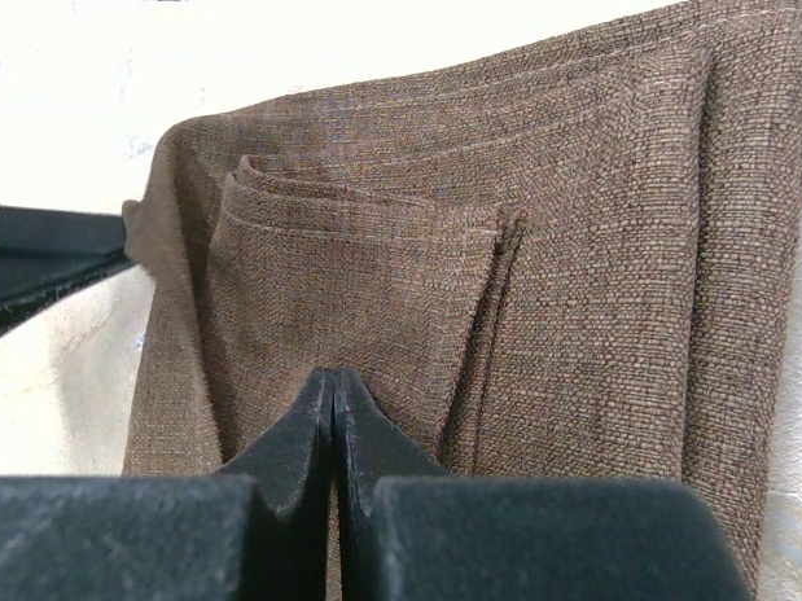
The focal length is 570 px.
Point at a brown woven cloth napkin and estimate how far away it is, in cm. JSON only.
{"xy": [495, 229], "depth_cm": 13.0}
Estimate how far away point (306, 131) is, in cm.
16.9
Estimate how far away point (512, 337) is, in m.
0.126
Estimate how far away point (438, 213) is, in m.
0.139
